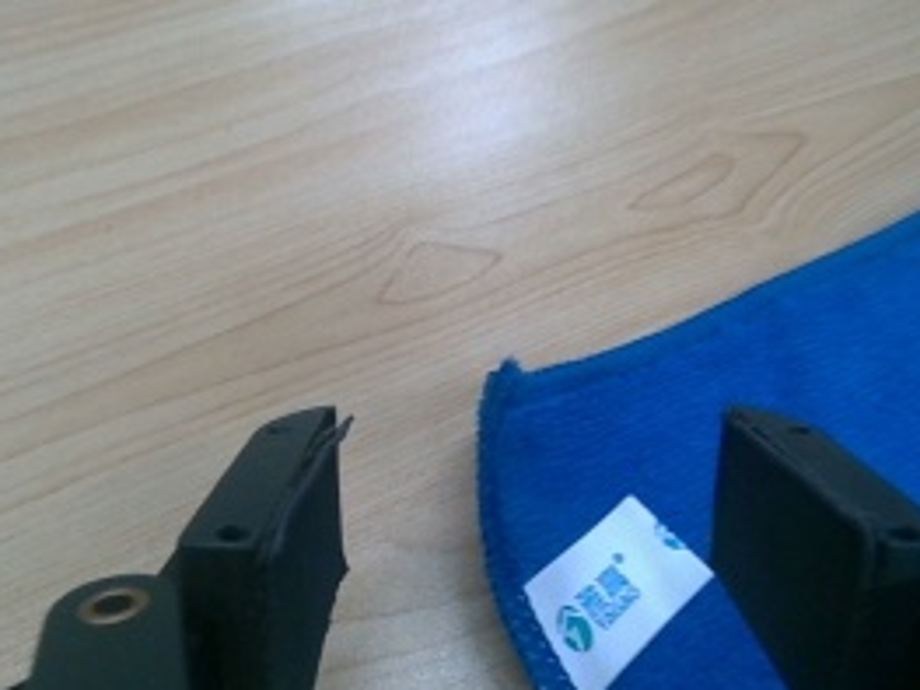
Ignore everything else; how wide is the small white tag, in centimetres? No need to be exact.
About 2cm.
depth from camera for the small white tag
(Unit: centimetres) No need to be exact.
About 14cm.
